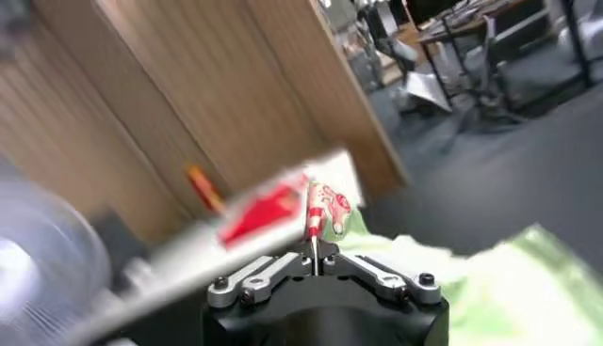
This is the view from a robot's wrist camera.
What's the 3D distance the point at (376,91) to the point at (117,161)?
About 16 ft

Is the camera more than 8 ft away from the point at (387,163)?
No

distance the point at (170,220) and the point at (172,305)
About 3 ft

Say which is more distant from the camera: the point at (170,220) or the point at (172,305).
The point at (170,220)

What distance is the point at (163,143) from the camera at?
About 5 ft

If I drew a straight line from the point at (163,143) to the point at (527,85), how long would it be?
About 9 ft

